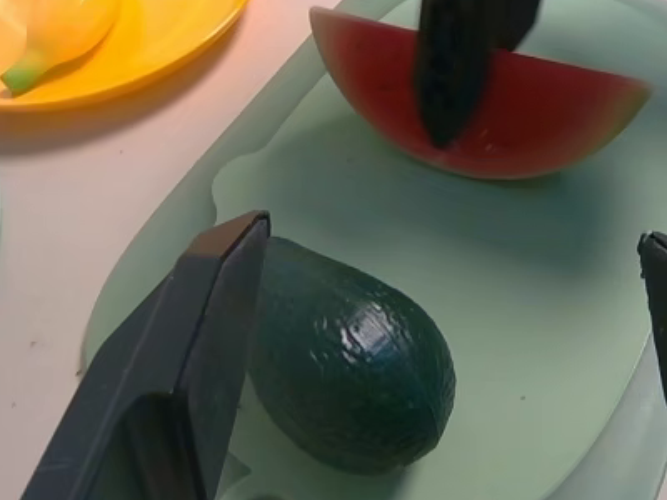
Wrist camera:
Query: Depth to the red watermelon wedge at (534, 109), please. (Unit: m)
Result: Somewhere near 0.236 m.
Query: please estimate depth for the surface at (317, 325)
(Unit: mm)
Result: Looks like 183 mm.
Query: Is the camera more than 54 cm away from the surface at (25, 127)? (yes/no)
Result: No
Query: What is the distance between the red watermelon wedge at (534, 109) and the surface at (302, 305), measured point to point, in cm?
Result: About 11.7 cm.
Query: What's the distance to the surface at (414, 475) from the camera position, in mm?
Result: The depth is 220 mm.
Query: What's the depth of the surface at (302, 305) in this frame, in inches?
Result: Somewhere near 7.5 in.
